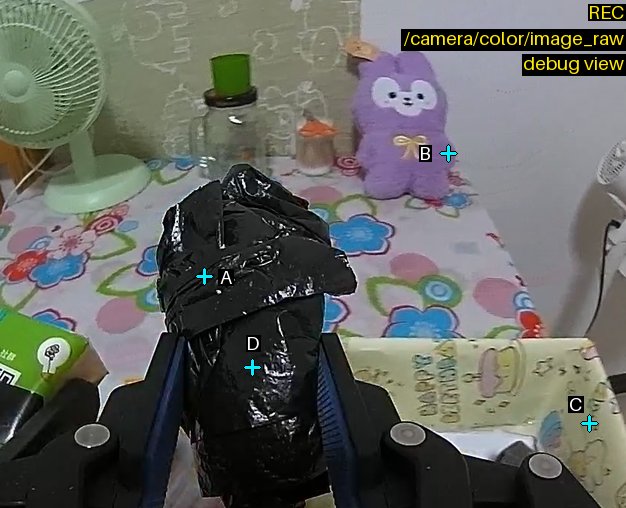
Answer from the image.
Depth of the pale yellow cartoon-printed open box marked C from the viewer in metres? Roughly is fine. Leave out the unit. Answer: 0.23
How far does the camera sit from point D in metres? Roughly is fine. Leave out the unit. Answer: 0.11
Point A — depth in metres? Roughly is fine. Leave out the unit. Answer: 0.11
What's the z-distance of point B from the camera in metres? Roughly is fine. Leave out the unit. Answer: 0.60
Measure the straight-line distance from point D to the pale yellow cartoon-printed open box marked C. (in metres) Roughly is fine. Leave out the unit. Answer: 0.24
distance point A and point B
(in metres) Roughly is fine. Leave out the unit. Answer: 0.55
